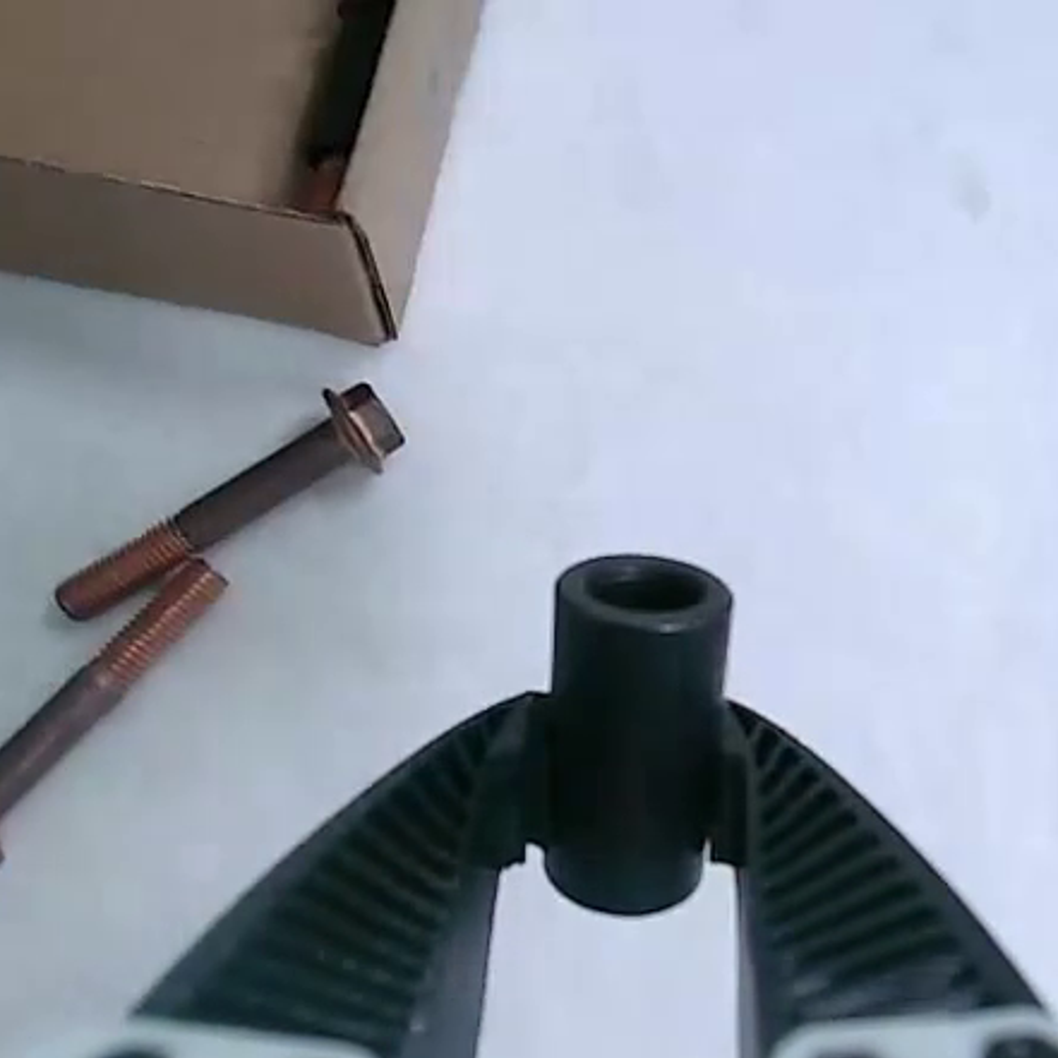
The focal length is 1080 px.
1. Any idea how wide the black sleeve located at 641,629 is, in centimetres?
2.1 centimetres
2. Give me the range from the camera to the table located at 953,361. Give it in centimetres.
24.8 centimetres
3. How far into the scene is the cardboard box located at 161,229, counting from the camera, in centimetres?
20.2 centimetres
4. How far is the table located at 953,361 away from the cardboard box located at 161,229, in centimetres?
16.7 centimetres
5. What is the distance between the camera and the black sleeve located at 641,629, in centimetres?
11.5 centimetres
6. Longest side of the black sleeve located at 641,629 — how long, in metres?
0.043 metres
